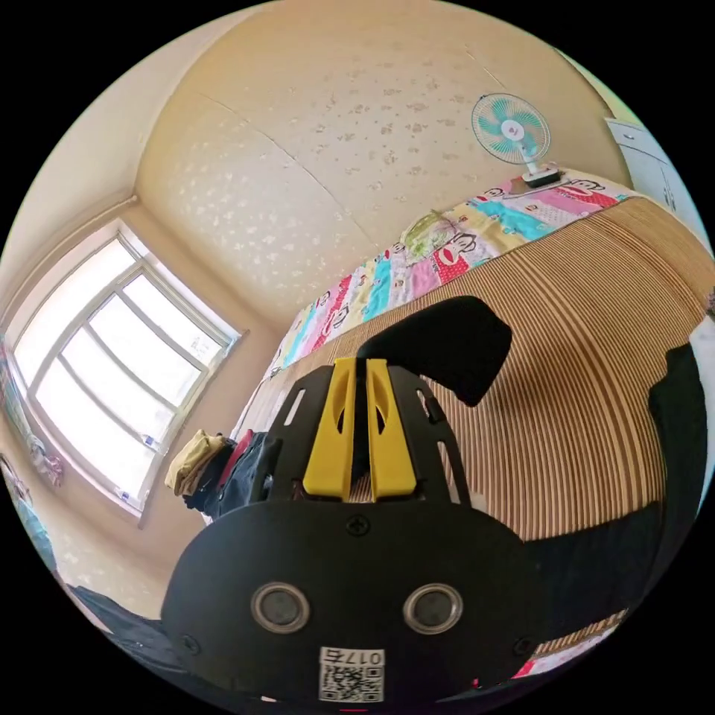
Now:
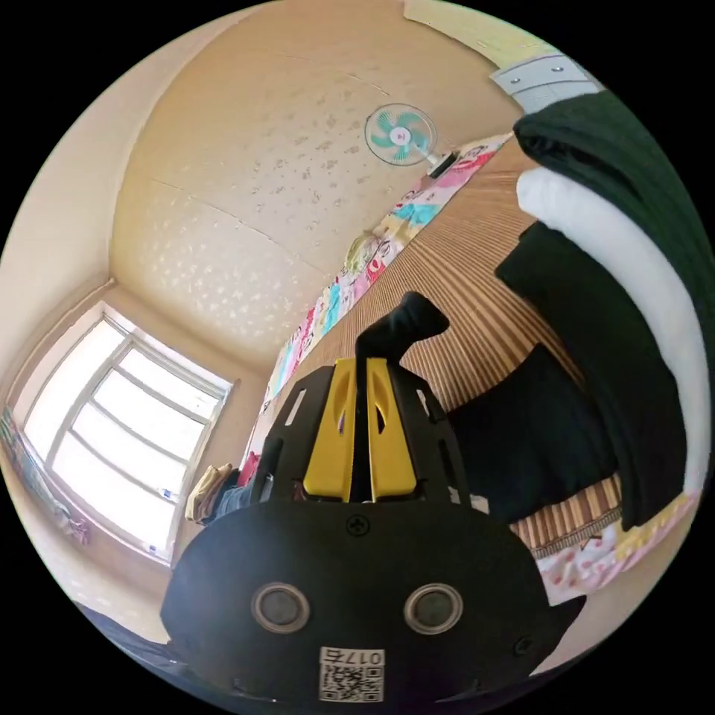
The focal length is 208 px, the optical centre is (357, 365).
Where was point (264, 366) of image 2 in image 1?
[279, 324]
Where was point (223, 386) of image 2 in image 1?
[229, 334]
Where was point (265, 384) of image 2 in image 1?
[276, 345]
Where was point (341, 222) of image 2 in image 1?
[410, 192]
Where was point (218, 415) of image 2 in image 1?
[218, 365]
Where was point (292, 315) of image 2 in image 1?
[324, 277]
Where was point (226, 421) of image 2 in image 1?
[225, 373]
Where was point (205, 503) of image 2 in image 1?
[190, 478]
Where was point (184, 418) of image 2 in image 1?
[181, 359]
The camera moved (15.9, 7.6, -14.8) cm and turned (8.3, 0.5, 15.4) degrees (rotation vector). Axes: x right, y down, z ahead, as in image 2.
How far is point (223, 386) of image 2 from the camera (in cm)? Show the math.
Match in image 1: (229, 334)
Lens distortion: too large to triangulate
Estimated depth ≈ 201.2 cm
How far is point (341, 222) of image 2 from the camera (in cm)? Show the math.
Match in image 1: (410, 192)
Lens distortion: too large to triangulate
Estimated depth ≈ 129.1 cm
